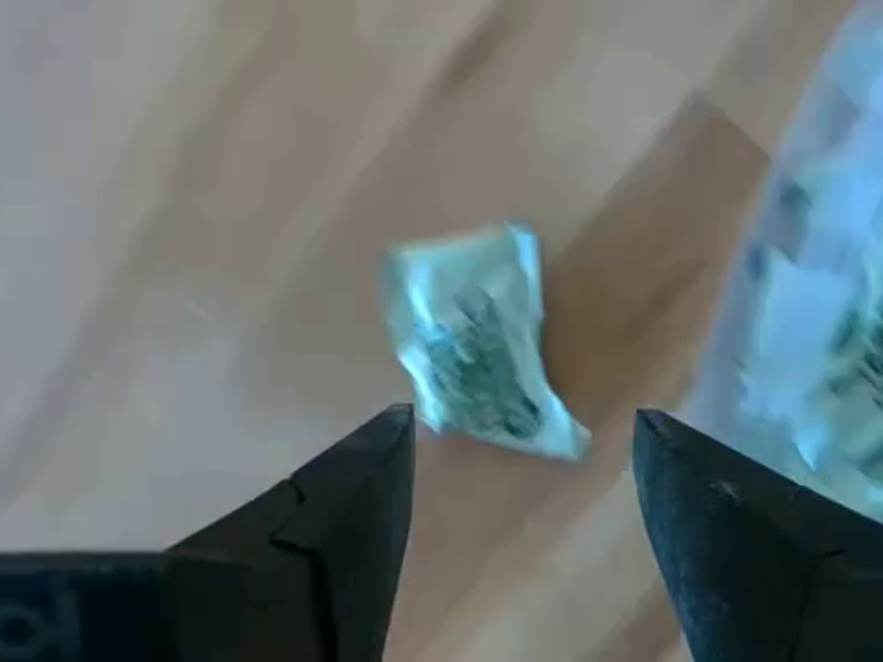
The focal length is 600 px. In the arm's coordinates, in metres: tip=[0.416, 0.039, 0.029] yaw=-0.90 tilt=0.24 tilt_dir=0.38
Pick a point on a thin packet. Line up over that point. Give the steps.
Thin packet: at (464, 302)
Spot straight below the gripper: (519, 412)
Gap right in the picture ≈ -0.011 m
Gap up in the picture ≈ 0.024 m
Picture right, in the arm's axes = (cos(yaw), sin(yaw)) = (cos(-0.90), sin(-0.90)) = (0.622, -0.783)
Picture up, in the arm's axes = (-sin(yaw), cos(yaw)) = (0.783, 0.622)
Move = gap right × picture right + gap up × picture up = -0.011 × (0.622, -0.783) + 0.024 × (0.783, 0.622) = (0.012, 0.024) m
Goal = tip + move = (0.416, 0.039) + (0.012, 0.024) = (0.428, 0.063) m
Distance to move = √(0.012² + 0.024²) = 0.027 m
Lined up before the move (within 0.02 m)? 0.027 ≥ 0.02, so no
